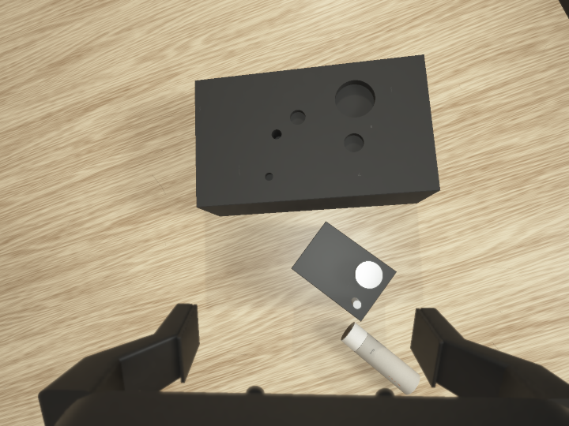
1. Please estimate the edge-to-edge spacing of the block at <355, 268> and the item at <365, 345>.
0.9 centimetres.
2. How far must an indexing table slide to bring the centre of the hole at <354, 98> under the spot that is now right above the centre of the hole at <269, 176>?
9.6 centimetres.
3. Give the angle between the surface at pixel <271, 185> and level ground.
0°.
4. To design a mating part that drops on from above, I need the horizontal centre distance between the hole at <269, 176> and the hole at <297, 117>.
5.6 centimetres.
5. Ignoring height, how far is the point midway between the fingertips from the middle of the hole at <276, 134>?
13.5 centimetres.
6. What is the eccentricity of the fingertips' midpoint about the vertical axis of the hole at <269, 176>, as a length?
10.2 centimetres.
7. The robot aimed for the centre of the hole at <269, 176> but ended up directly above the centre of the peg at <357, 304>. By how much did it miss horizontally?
12.1 centimetres.
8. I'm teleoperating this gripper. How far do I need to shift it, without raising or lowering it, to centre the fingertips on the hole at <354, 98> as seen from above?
16.4 centimetres.
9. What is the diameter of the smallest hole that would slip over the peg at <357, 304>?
0.6 centimetres.
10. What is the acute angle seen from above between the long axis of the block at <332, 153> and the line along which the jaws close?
4°.
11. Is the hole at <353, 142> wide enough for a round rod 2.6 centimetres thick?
No.
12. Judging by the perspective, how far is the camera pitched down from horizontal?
80°.
